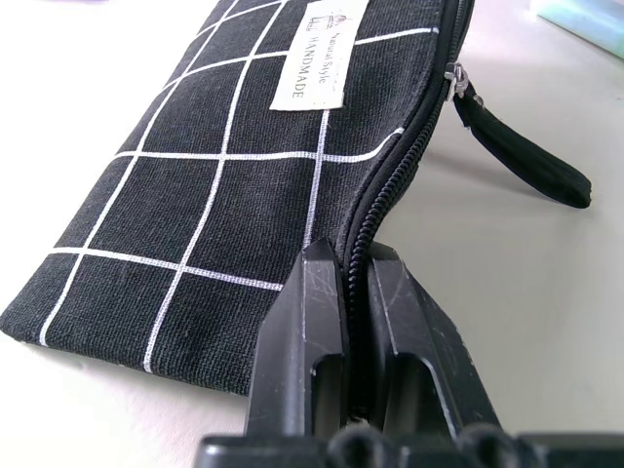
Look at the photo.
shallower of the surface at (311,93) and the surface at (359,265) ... the surface at (359,265)
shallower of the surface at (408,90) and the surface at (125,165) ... the surface at (408,90)
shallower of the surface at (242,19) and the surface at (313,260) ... the surface at (313,260)
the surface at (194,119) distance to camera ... 147 millimetres
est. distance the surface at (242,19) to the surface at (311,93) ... 80 millimetres
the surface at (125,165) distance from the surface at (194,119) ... 33 millimetres
